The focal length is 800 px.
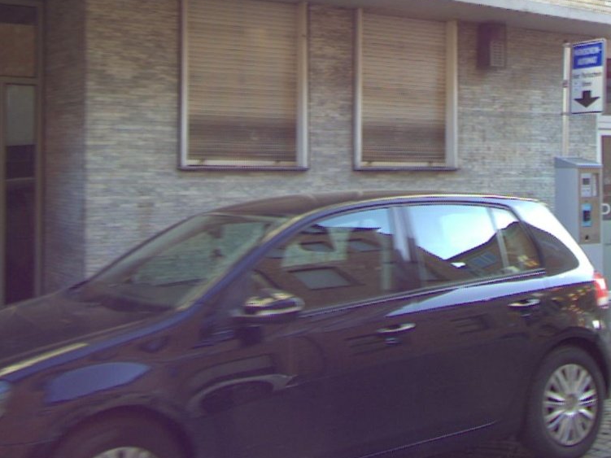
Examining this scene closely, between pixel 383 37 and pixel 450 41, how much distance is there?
0.81 metres

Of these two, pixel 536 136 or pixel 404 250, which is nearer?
pixel 404 250

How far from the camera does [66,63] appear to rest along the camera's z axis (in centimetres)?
666

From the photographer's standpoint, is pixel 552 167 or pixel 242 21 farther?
pixel 552 167

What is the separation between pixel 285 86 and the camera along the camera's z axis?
7.58 m

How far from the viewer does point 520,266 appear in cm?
447

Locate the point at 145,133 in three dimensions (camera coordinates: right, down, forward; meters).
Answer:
(-1.38, -0.79, 6.84)

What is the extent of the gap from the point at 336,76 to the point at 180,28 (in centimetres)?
163

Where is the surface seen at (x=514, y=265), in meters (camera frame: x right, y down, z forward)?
(1.15, 0.19, 4.46)

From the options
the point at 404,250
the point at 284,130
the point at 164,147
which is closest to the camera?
the point at 404,250

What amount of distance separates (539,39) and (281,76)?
3285mm

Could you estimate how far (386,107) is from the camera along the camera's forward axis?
817cm

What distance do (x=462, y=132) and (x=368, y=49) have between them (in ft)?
4.59

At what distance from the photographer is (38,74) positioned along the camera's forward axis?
7068mm

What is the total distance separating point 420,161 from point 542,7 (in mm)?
2001

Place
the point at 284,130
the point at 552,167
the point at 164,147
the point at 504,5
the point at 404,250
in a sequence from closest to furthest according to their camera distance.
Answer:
the point at 404,250 → the point at 164,147 → the point at 284,130 → the point at 504,5 → the point at 552,167

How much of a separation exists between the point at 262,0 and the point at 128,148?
1915 millimetres

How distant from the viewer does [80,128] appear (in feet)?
21.6

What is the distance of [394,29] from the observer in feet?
26.7

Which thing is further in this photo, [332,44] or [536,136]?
[536,136]

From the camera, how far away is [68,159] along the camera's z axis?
6709mm

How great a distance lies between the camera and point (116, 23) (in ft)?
21.8

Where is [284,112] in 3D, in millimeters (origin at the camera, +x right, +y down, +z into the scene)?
(-205, -1070, 7553)
